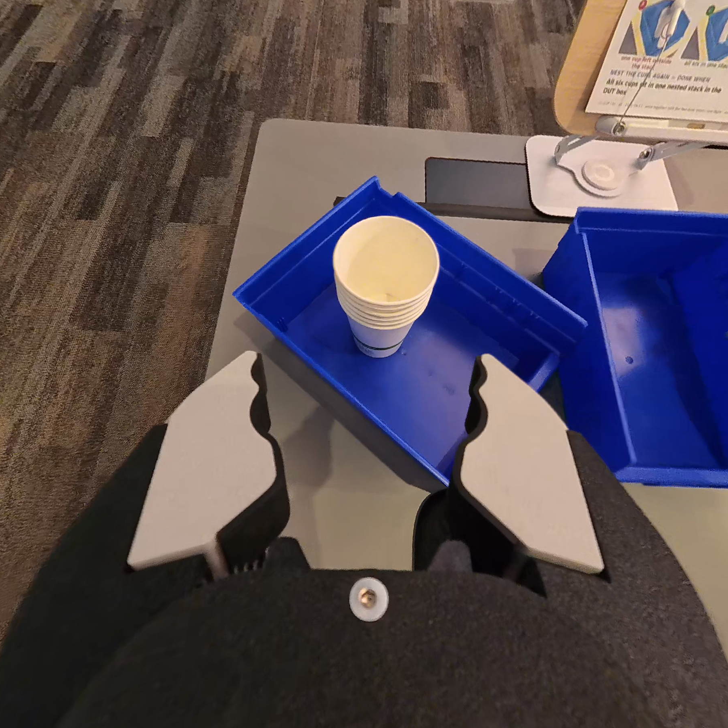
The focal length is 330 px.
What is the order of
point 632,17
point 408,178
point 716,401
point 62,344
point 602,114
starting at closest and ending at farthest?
point 632,17 < point 602,114 < point 716,401 < point 408,178 < point 62,344

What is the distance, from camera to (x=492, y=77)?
1.748 meters

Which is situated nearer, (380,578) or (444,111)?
(380,578)

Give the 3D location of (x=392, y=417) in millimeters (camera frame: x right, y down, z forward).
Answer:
(35, 64, 380)

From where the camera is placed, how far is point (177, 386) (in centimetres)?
113.1

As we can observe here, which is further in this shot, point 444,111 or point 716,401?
point 444,111

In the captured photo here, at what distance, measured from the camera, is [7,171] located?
4.853 feet

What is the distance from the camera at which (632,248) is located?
0.411 m

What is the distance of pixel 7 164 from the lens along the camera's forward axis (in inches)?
58.82

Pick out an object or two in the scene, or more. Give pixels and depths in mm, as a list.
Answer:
- stand (672, 55): 321 mm

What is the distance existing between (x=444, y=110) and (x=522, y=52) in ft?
2.267

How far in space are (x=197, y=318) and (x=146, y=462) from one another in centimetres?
129.2

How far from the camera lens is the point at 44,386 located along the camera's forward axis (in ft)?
3.710

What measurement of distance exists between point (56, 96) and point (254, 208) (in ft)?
6.797

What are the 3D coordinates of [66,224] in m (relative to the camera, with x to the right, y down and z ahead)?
(-1.211, -0.564, 1.378)

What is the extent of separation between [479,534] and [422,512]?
0.302 meters

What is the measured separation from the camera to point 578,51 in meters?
0.327

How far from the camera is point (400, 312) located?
0.277 meters
